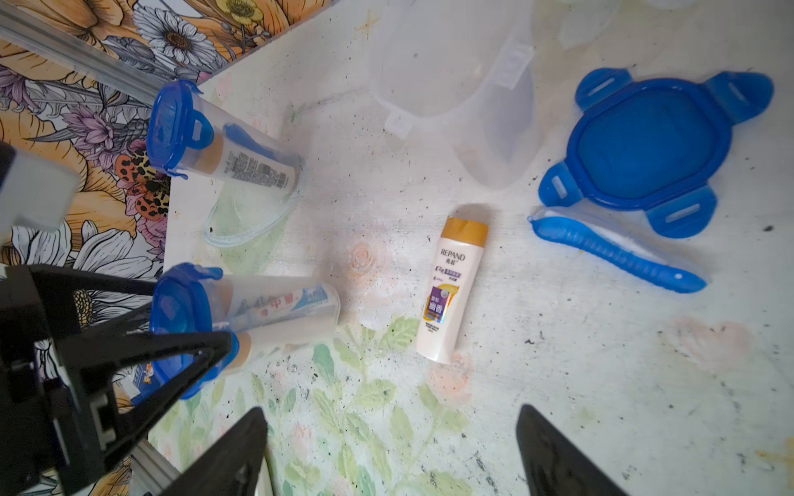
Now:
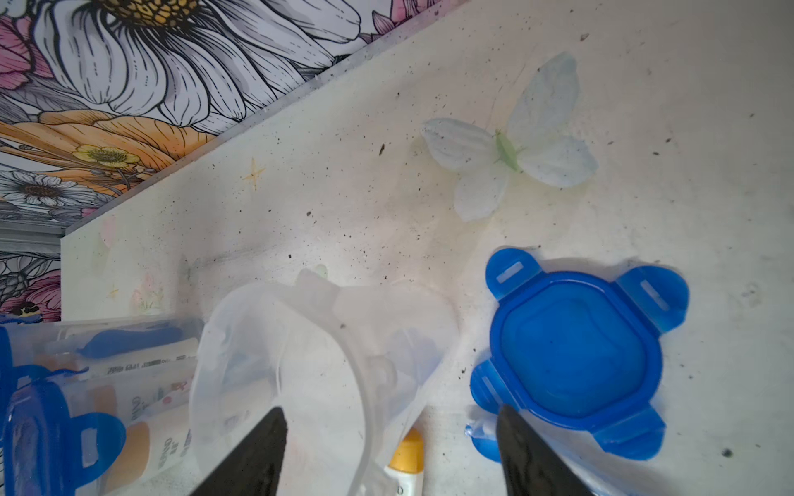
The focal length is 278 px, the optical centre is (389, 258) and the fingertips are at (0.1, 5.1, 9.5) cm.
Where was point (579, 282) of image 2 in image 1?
[667, 87]
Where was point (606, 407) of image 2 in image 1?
[665, 188]
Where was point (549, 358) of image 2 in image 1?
[621, 154]
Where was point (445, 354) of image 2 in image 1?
[521, 164]
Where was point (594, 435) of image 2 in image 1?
[647, 213]
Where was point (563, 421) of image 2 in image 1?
[621, 202]
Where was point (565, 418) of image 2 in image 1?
[624, 199]
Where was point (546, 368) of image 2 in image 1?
[616, 162]
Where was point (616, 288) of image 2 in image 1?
[703, 89]
